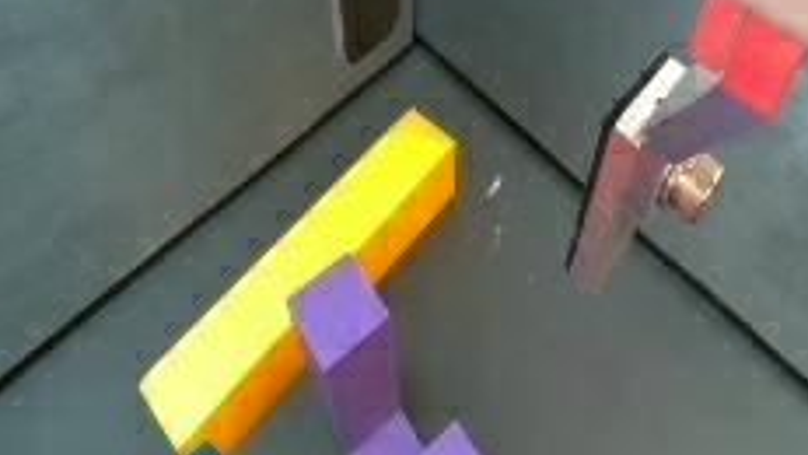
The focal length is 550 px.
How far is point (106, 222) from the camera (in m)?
0.325
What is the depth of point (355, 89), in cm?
41.7
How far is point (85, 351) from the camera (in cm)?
31.7
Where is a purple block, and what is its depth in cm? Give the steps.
Pixel: (348, 334)
Endpoints: (325, 275), (380, 426)
Size in pixels = √((380 − 325)² + (426 − 275)²) = 161 px
Actual size ≈ 6.6 cm
Distance = focal length × actual size / size in pixels = 550 × 6.6 / 161 = 22.5 cm
